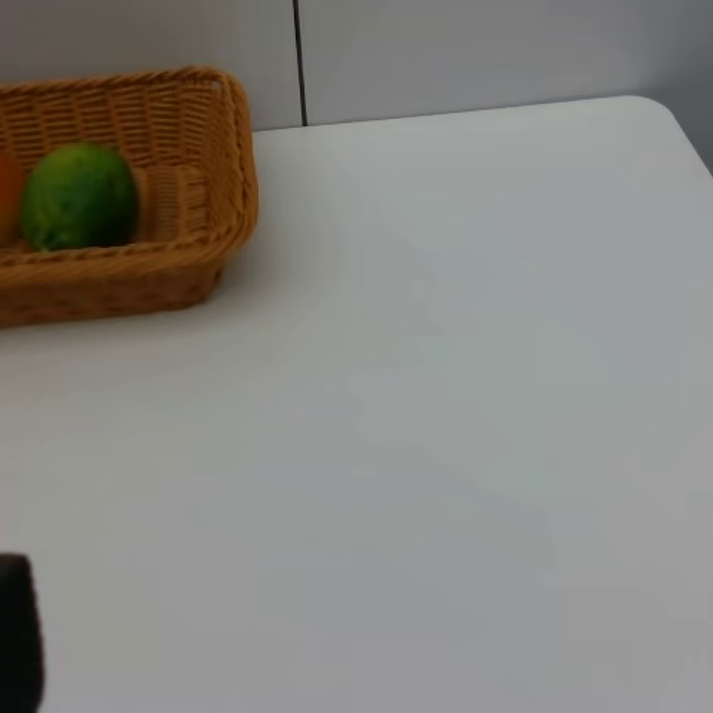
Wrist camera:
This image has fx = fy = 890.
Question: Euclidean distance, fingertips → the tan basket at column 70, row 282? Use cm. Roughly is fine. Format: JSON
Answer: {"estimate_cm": 40}

